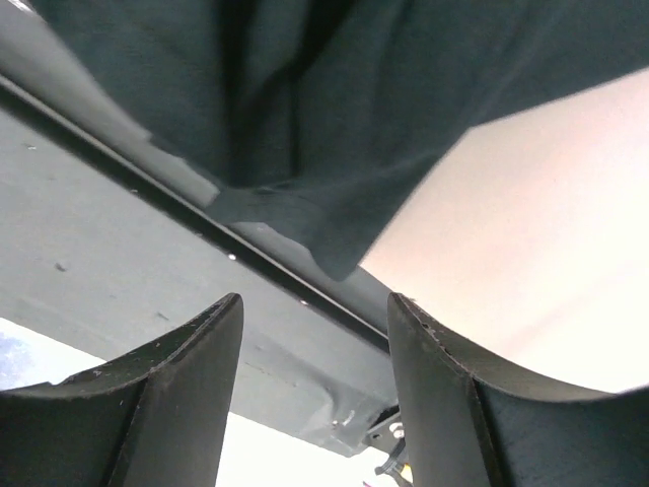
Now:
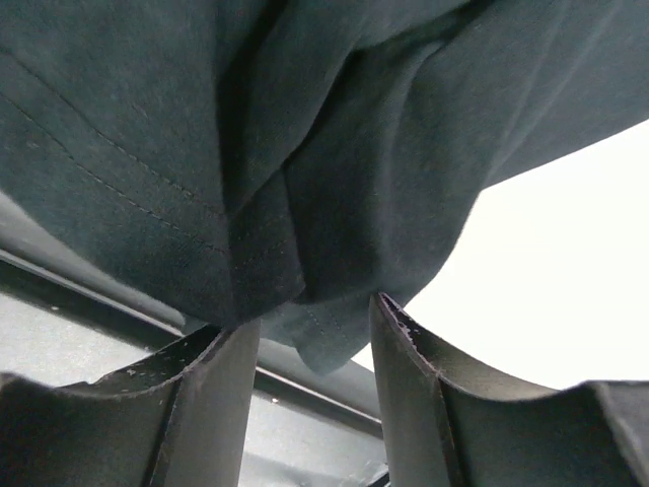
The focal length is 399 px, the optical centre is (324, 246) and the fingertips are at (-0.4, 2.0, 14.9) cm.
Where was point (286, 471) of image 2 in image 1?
[314, 372]
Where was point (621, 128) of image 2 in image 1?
out of view
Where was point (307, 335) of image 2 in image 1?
[314, 238]
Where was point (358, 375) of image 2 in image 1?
[371, 286]
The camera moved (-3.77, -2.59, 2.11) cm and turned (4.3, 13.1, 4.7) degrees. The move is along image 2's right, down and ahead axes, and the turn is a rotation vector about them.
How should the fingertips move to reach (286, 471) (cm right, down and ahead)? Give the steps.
Match in image 1: (314, 372)
Lens distortion: small
Corrected for the turn = (314, 372) rotated by (-4.3, -13.1, -4.7) degrees = (231, 415)
Disparity in y = 415 - 471 = -56 px
Pixels from centre = 415 - 246 = 169 px
Depth = (focal length * move down - pixels from centre * move ahead) / disparity = (399 * (-2.59) - 169 * 2.11) / (-56) = (-1033.41 - 356.59) / (-56) = -1390 / (-56) = 24.8 cm
Right of the camera = (x - centre x) * depth / focal length = (286 - 324) * 24.8 / 399 = -2.4 cm
Down from the camera = (y - centre y) * depth / focal length = (471 - 246) * 24.8 / 399 = 14.0 cm
From the fingertips = (right, down, depth) - fingertips = (-2.4, 14.0, 24.8) - (-0.4, 2.0, 14.9) = (-2.0, 12.0, 9.9) cm
Between the fingers? no
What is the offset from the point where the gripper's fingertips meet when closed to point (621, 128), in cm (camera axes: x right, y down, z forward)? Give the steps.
Match in image 1: out of view, so can't triangulate
Depth by eye ~ 16.6 cm
Right of the camera ~ 12.5 cm
Down from the camera ~ -5.0 cm
From the fingertips = (right, down, depth) - fingertips = (12.5, -5.0, 16.6) - (-0.4, 2.0, 14.9) = (12.9, -7.0, 1.7) cm
Between the fingers? no
